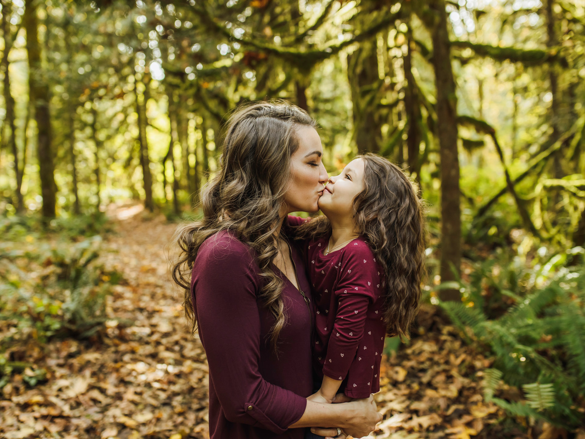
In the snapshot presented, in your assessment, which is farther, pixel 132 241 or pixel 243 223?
pixel 132 241

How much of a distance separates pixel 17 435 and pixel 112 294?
2.98 metres

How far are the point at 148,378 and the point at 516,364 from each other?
357cm

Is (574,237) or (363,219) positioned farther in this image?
(574,237)

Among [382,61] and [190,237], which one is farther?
[382,61]

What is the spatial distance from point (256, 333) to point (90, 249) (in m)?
5.52

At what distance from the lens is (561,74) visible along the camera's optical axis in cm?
503

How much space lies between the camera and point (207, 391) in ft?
12.9

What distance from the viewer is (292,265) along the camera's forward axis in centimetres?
179

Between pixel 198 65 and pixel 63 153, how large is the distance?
578 inches

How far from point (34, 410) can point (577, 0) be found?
11.8m

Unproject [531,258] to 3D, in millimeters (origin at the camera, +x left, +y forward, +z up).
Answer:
(-4253, 6944, -697)

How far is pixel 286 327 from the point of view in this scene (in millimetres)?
1494

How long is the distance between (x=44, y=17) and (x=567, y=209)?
14.8 m

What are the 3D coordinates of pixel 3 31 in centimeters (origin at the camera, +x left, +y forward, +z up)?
(748, 1027, 485)

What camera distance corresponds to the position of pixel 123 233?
43.1 ft

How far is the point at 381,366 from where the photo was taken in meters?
4.34

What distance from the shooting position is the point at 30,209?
16.9 metres

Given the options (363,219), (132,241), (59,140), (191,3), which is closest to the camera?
(363,219)

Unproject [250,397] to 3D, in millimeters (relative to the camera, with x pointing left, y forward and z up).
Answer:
(139, 1317, -596)

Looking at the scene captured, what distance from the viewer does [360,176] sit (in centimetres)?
190

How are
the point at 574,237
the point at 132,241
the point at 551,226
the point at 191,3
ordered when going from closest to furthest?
the point at 191,3, the point at 574,237, the point at 551,226, the point at 132,241

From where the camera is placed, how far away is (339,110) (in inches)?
527
